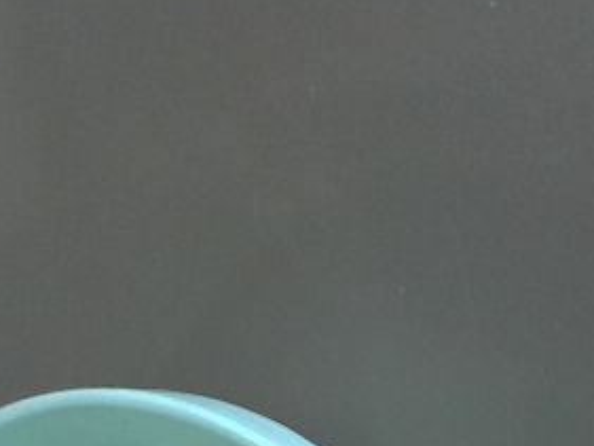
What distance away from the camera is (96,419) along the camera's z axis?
20.4 centimetres

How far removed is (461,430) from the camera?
22.0cm

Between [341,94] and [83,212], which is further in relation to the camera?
[83,212]

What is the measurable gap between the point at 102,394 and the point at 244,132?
7.3 cm

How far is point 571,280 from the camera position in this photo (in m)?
0.21

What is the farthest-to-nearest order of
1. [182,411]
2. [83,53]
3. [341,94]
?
[83,53] > [341,94] > [182,411]

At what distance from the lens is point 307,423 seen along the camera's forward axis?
23.3 centimetres

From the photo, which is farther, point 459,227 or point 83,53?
point 83,53

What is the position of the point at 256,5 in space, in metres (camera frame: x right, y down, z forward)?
(-0.010, -0.052, 0.234)

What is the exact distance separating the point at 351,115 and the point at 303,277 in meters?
0.04

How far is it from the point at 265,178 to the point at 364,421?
0.06m

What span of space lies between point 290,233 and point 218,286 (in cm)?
2.3

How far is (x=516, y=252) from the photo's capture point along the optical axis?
0.705 feet

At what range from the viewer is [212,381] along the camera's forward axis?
0.24m

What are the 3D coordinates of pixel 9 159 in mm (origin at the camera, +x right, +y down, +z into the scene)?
(-75, -17, 259)

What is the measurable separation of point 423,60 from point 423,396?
7.7cm

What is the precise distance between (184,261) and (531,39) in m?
0.10

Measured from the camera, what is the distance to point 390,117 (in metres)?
0.22

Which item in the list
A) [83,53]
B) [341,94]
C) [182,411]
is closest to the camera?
[182,411]

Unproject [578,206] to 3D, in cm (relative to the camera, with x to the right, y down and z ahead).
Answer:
(6.1, -0.4, 21.0)

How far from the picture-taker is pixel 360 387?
0.23 m

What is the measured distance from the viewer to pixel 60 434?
0.21 metres

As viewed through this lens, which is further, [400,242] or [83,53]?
[83,53]
